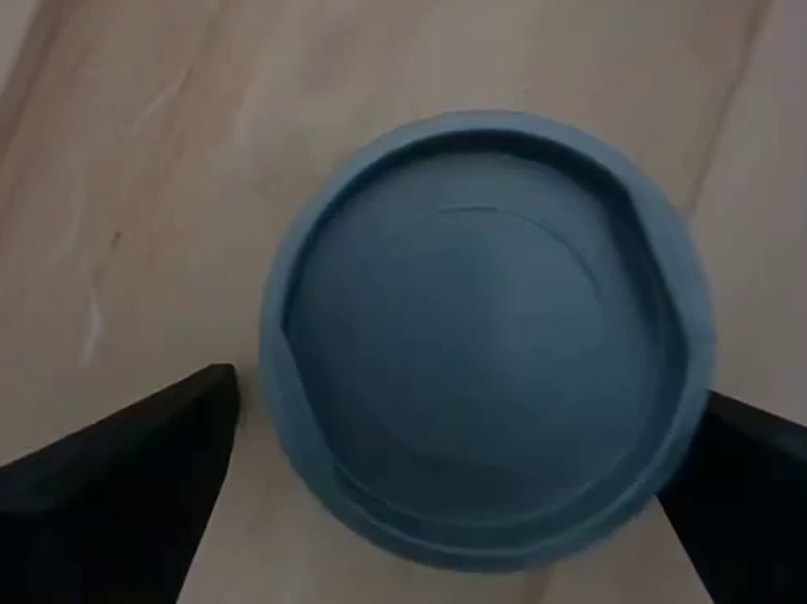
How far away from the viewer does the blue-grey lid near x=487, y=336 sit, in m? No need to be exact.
~0.09 metres
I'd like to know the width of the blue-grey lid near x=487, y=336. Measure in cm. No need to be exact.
~7 centimetres
